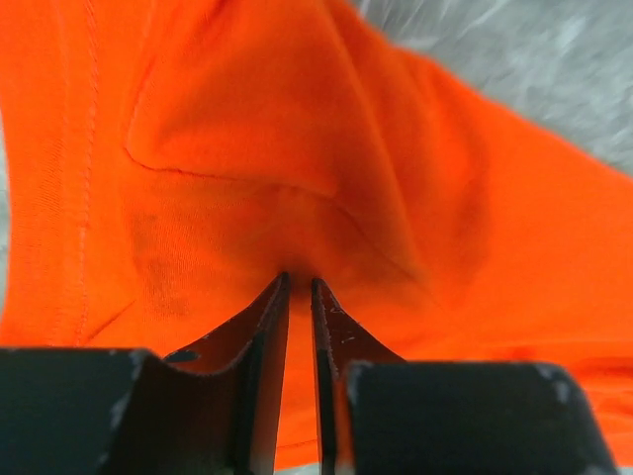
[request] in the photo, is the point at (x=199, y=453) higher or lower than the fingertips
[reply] lower
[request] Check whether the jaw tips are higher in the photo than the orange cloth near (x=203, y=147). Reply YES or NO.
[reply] NO
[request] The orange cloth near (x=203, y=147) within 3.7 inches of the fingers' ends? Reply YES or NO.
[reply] YES
